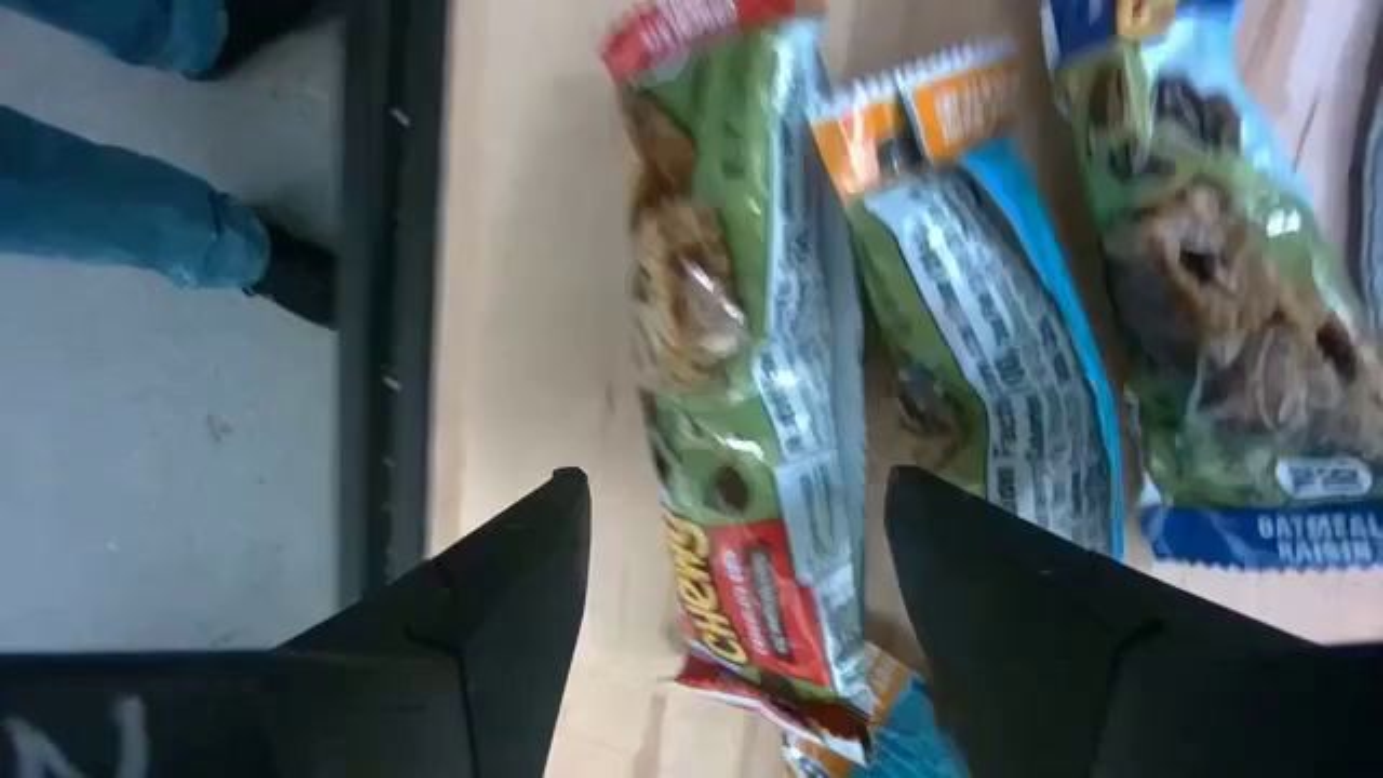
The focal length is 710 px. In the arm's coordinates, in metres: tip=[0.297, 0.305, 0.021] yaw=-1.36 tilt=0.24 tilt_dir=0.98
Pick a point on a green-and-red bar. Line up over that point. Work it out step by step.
Green-and-red bar: pixel (735, 390)
Where the gripper would land: (758, 489)
Gap right in the picture ≈ -0.003 m
Gap up in the picture ≈ 0.017 m
Picture right, in the arm's axes = (cos(yaw), sin(yaw)) = (cos(-1.36), sin(-1.36)) = (0.209, -0.978)
Picture up, in the arm's axes = (-sin(yaw), cos(yaw)) = (0.978, 0.209)
Move = gap right · picture right + gap up · picture up = -0.003 · (0.209, -0.978) + 0.017 · (0.978, 0.209) = (0.016, 0.006) m
Target = tip + move = (0.297, 0.305) + (0.016, 0.006) = (0.313, 0.311) m
Length of the move = √(0.016² + 0.006²) = 0.017 m
Lined up already (within 0.02 m)? 0.017 < 0.02, so yes
